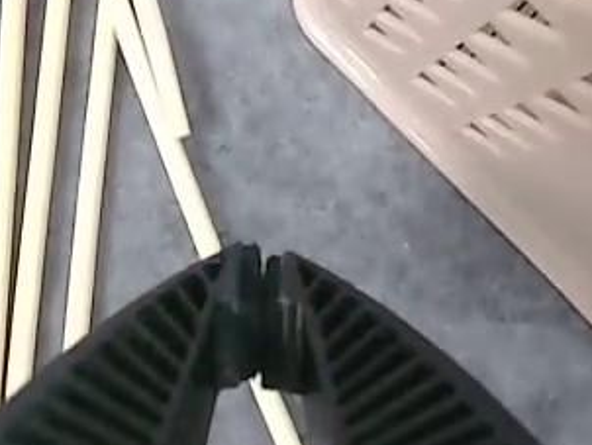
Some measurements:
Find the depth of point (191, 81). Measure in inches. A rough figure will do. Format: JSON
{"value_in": 9}
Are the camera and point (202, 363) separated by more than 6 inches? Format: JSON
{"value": false}
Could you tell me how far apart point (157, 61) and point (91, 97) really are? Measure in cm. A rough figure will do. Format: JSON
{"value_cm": 2}
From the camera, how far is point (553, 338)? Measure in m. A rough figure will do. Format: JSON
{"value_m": 0.23}
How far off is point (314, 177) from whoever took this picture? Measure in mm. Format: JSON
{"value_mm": 227}
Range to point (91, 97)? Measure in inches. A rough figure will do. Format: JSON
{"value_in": 9}
